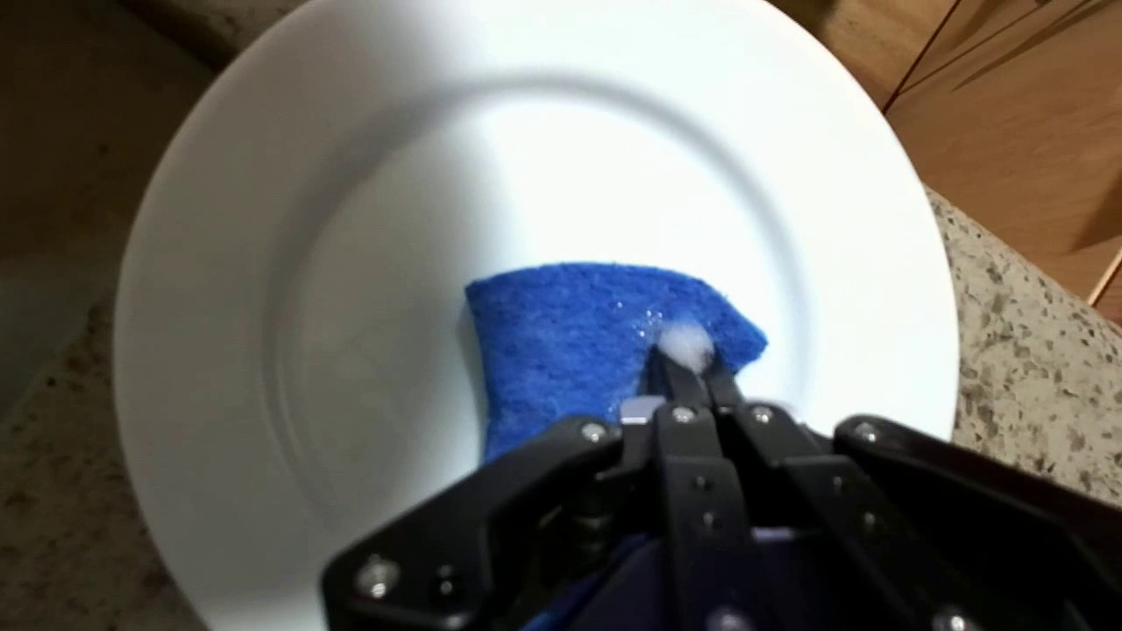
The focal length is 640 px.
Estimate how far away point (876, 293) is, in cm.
17.7
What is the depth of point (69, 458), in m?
0.178
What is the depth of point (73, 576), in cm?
17.7
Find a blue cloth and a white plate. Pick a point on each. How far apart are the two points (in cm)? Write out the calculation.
Blue cloth: at (553, 350), depth ~ 16.8 cm
White plate: at (220, 307), depth ~ 16.2 cm
Difference across the image ~ 8.4 cm
Depth difference = 16.8 - 16.2 = 0.6 cm
Total distance = sqrt(difference across the image**2 + depth difference**2) = sqrt(8.4**2 + 0.6**2) = 8.4 cm
